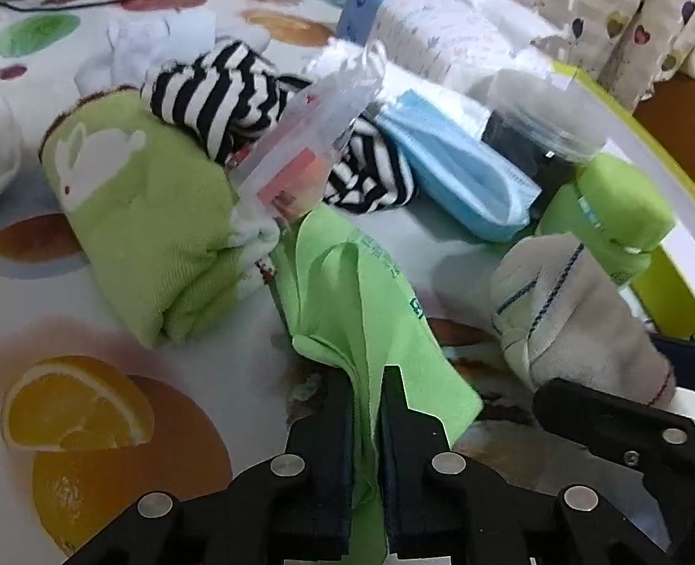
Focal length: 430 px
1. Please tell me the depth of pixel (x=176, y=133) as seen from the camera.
The scene depth at pixel (x=176, y=133) is 135 millimeters.
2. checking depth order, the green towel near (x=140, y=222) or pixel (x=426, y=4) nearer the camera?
Comparing the green towel near (x=140, y=222) and pixel (x=426, y=4), the smaller distance from the camera belongs to the green towel near (x=140, y=222).
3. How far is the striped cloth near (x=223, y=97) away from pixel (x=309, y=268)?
Pixel (x=309, y=268) lies at a distance from the striped cloth near (x=223, y=97) of about 67 millimeters.
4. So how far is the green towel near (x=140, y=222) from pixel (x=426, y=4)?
A string stretched from the green towel near (x=140, y=222) to pixel (x=426, y=4) would measure 214 millimeters.
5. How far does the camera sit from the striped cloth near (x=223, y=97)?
The striped cloth near (x=223, y=97) appears at a camera distance of 132 millimeters.
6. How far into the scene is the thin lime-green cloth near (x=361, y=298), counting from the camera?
The distance between the lens and the thin lime-green cloth near (x=361, y=298) is 115 millimeters.
